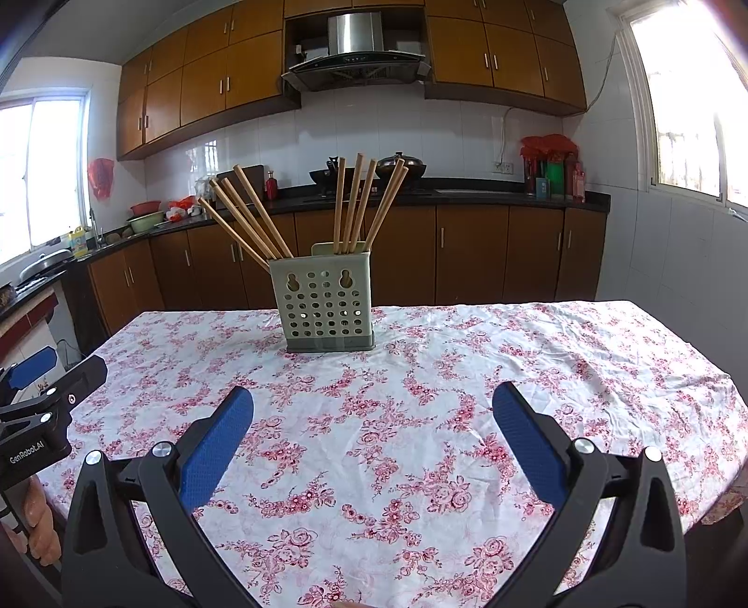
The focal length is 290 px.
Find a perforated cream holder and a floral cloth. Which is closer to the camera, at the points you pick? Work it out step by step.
Perforated cream holder: pixel (323, 290), depth ≈ 35.3 cm
Floral cloth: pixel (372, 482), depth ≈ 20.4 cm
Comparison: 20.4 < 35.3
Answer: floral cloth
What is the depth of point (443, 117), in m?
1.61
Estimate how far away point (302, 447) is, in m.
0.24
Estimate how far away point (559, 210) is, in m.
1.30
